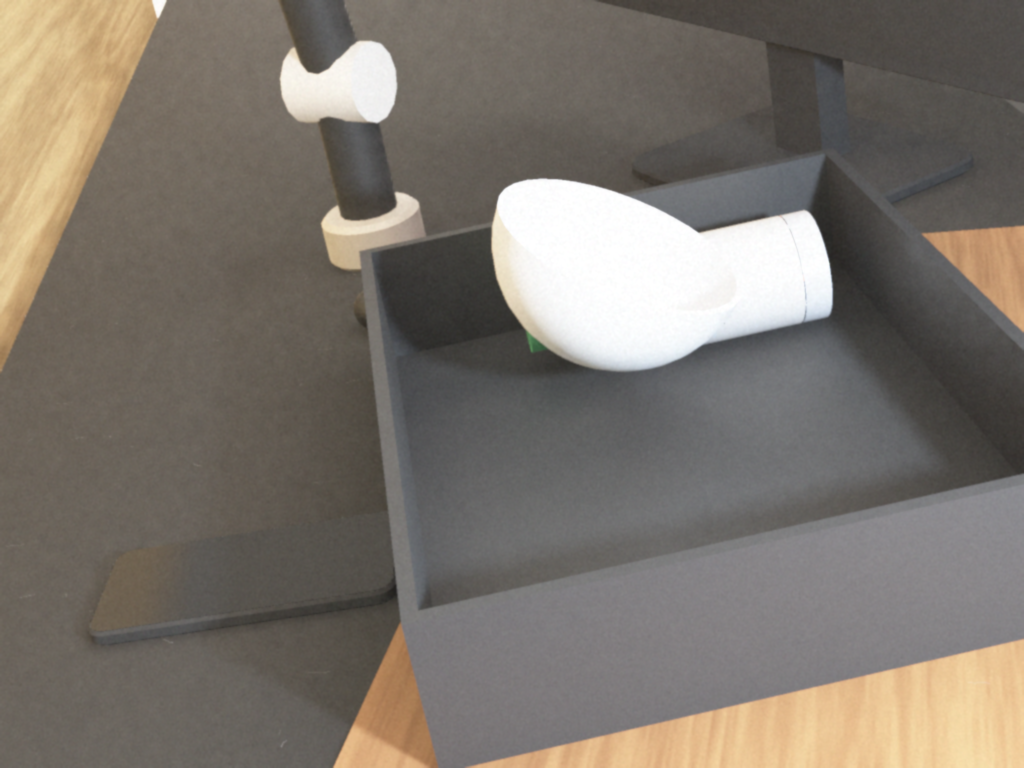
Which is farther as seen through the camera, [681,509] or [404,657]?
[681,509]

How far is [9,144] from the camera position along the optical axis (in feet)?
4.48

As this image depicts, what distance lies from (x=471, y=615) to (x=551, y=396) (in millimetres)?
310

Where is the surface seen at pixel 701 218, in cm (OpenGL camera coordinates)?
(11.8, 10.3, -96.8)

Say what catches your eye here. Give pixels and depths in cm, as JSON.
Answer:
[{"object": "bowl", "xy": [611, 262], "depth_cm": 88.3}]

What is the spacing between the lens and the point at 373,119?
1.09m

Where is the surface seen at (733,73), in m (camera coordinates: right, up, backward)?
(0.197, 0.276, -1.387)

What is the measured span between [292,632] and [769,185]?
0.42 metres

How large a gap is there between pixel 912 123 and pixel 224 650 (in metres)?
0.71

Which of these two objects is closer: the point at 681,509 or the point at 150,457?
the point at 681,509

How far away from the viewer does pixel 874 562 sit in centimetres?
61.6

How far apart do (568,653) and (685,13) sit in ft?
2.34

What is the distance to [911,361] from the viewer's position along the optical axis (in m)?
0.86

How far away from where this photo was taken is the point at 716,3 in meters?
1.16

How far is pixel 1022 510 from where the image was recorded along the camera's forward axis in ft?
2.01

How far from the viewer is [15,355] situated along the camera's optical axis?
110.9 centimetres

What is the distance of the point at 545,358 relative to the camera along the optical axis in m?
0.94

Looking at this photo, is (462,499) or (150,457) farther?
(150,457)
